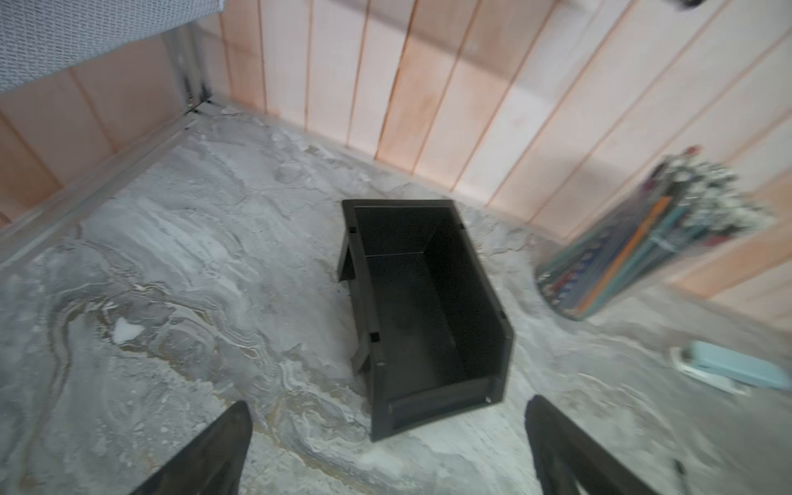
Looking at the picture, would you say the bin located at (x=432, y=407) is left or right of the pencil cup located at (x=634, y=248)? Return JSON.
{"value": "left"}
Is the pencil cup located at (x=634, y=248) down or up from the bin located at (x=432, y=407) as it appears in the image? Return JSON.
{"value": "up"}
